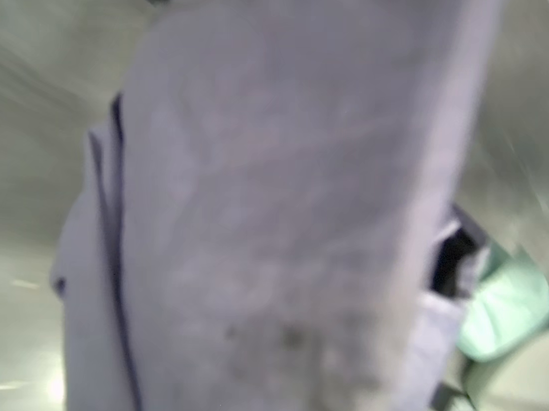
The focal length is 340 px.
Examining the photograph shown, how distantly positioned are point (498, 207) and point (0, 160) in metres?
0.34

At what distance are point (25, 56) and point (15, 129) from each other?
0.03 meters

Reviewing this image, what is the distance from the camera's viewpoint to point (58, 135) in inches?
6.23

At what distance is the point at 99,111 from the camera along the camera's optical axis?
6.54 inches

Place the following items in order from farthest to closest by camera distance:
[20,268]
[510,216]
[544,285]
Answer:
[510,216], [544,285], [20,268]

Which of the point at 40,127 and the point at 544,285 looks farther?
the point at 544,285

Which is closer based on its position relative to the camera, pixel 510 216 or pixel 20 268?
pixel 20 268

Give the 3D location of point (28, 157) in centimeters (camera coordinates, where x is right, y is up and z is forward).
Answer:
(-12.1, 2.2, 15.3)

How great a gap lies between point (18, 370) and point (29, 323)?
0.078 ft

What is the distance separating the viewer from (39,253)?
0.506ft

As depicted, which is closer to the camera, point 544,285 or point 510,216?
point 544,285

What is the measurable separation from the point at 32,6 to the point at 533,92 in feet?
1.14

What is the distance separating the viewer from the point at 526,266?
0.22 m

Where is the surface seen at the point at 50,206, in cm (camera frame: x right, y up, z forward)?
(-11.4, 0.0, 15.7)

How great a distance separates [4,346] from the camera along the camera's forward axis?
0.15 m

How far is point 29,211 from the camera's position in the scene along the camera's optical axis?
15.3 cm

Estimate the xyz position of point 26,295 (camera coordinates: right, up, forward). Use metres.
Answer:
(-0.125, -0.042, 0.152)

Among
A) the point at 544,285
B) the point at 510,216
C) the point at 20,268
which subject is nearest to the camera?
the point at 20,268

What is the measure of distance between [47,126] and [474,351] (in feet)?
1.02

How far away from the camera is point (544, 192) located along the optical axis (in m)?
0.31

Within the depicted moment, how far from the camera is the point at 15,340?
0.15 m

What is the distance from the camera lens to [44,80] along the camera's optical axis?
15.6 centimetres
